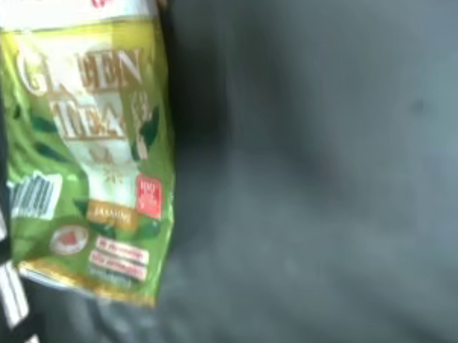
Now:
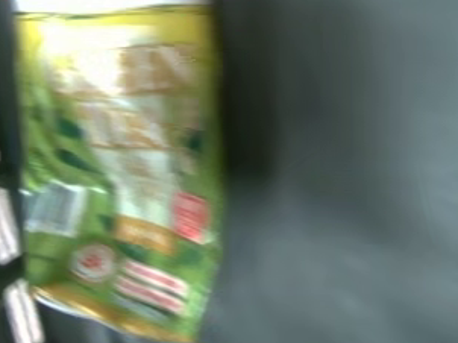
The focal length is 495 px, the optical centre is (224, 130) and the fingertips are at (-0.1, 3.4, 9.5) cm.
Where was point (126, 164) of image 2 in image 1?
[92, 153]
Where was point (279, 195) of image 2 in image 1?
[231, 174]
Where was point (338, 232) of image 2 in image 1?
[282, 204]
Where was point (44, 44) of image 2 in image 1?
[21, 53]
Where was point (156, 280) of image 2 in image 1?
[123, 252]
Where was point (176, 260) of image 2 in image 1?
[138, 234]
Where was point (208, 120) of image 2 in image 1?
[158, 112]
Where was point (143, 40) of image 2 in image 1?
[101, 46]
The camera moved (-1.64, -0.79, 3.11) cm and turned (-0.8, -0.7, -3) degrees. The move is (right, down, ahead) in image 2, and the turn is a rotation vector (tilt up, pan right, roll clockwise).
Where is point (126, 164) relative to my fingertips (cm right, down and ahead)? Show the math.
In image 1: (92, 153)
Lens distortion: small
Corrected for the turn = (92, 153) rotated by (0.8, 0.7, 3) degrees = (98, 139)
Parallax in x = 98 − 126 = -28 px
Pixels from centre = 98 − 224 = -126 px
Depth = (focal length × move right − pixels from centre × move ahead) ÷ parallax = (495 × (-1.64) − (-126) × 3.11) ÷ (-28) = (-811.8 − (-391.86)) ÷ (-28) = -419.94 ÷ (-28) = 15.0 cm
Right of the camera = (x − centre x) × depth ÷ focal length = (126 − 224) × 15.0 ÷ 495 = -3.0 cm
Down from the camera = (y − centre y) × depth ÷ focal length = (164 − 130) × 15.0 ÷ 495 = 1.0 cm
From the fingertips = (right, down, depth) − fingertips = (-3.0, 1.0, 15.0) − (-0.1, 3.4, 9.5) = (-2.9, -2.4, 5.5) cm
Is that point where the fingertips would close? no
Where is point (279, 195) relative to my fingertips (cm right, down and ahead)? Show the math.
In image 1: (231, 174)
Lens distortion: small
Corrected for the turn = (231, 174) rotated by (0.8, 0.7, 3) degrees = (235, 168)
Parallax in x = 235 − 279 = -44 px
Pixels from centre = 235 − 224 = 11 px
Depth = (focal length × move right − pixels from centre × move ahead) ÷ parallax = (495 × (-1.64) − 11 × 3.11) ÷ (-44) = (-811.8 − 34.21) ÷ (-44) = -846.01 ÷ (-44) = 19.2 cm
Right of the camera = (x − centre x) × depth ÷ focal length = (279 − 224) × 19.2 ÷ 495 = 2.1 cm
Down from the camera = (y − centre y) × depth ÷ focal length = (195 − 130) × 19.2 ÷ 495 = 2.5 cm
From the fingertips = (right, down, depth) − fingertips = (2.1, 2.5, 19.2) − (-0.1, 3.4, 9.5) = (2.2, -0.9, 9.7) cm
Is that point where the fingertips would close? no
